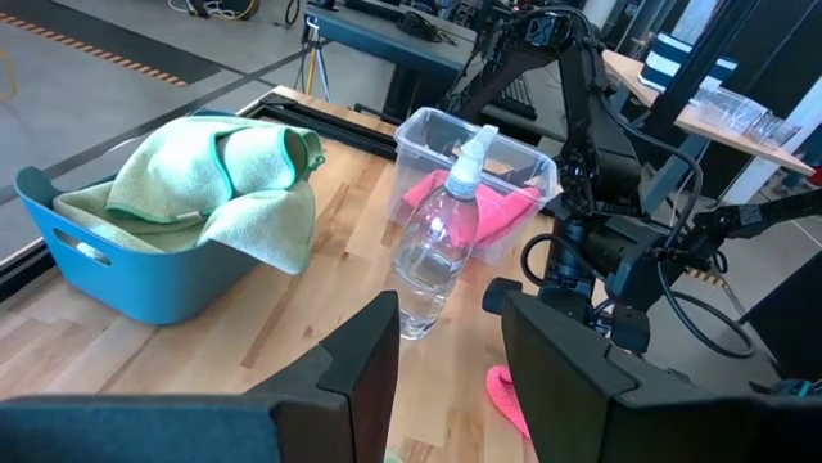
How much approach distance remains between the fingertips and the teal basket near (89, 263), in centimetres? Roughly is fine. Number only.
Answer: 25
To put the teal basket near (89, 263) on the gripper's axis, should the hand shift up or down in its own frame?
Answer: down
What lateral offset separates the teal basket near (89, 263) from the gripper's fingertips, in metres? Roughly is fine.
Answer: 0.31 left
